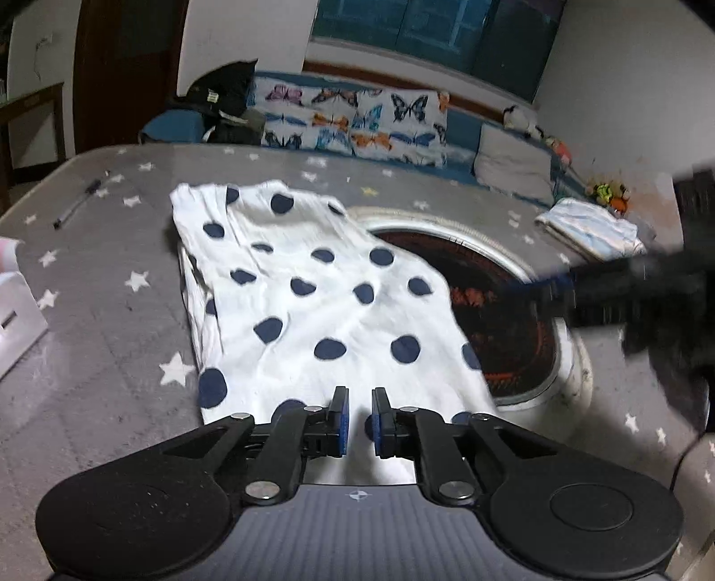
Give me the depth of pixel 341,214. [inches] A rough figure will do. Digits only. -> 12
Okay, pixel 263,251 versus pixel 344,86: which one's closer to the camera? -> pixel 263,251
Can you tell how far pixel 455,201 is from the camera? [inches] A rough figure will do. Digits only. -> 19
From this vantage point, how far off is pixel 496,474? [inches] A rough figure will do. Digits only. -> 3
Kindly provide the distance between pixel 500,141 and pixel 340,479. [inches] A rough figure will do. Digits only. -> 87
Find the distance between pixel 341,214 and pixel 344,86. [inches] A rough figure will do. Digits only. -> 67
